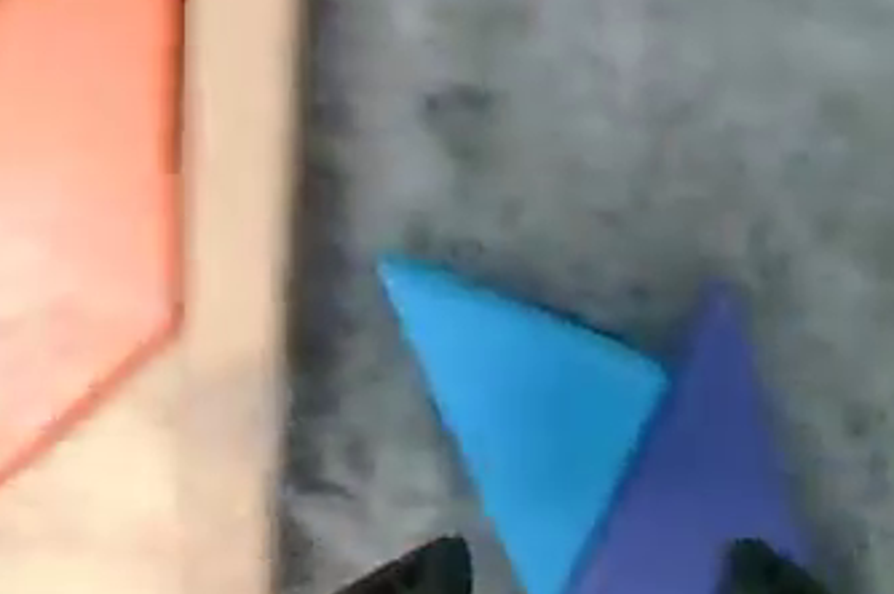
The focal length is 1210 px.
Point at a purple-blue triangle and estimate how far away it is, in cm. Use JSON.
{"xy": [707, 482], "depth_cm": 13.9}
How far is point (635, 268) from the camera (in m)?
0.137
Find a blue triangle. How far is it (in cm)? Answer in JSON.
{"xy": [542, 400], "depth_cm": 13.6}
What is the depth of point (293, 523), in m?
0.148
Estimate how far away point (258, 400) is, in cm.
13.3
